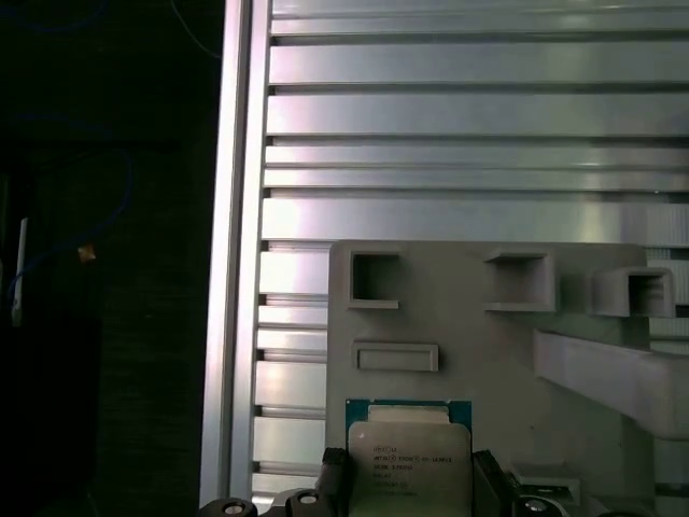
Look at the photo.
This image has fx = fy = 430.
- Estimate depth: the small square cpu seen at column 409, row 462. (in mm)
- 127 millimetres
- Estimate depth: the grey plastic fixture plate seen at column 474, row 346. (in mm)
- 290 millimetres
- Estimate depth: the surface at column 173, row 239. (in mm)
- 1114 millimetres
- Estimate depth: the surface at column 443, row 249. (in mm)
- 297 millimetres
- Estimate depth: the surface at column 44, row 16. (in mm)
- 1216 millimetres
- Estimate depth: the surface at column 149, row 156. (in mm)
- 1139 millimetres
